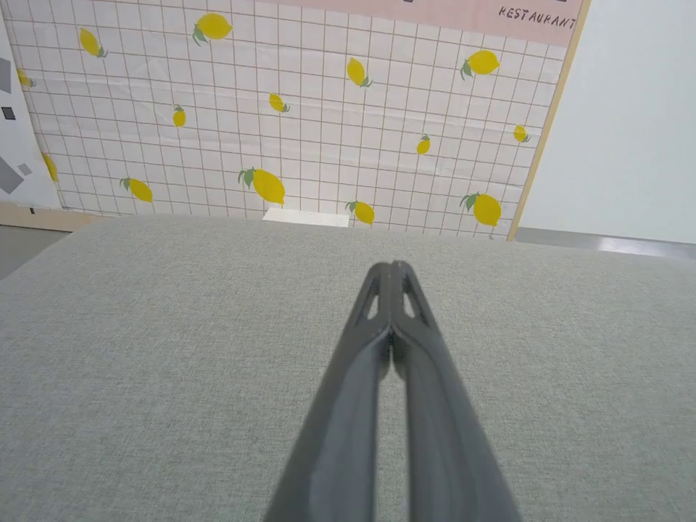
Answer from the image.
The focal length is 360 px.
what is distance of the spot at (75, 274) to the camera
about 0.346 m
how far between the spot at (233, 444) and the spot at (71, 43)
about 0.999 m
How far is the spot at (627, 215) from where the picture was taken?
about 1.117 m
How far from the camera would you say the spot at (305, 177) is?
about 0.939 m
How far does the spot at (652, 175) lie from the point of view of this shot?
about 1.040 m
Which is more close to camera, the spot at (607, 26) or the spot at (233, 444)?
the spot at (233, 444)
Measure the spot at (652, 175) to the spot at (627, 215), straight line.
about 0.147 m
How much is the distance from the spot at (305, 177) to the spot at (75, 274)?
about 0.652 m
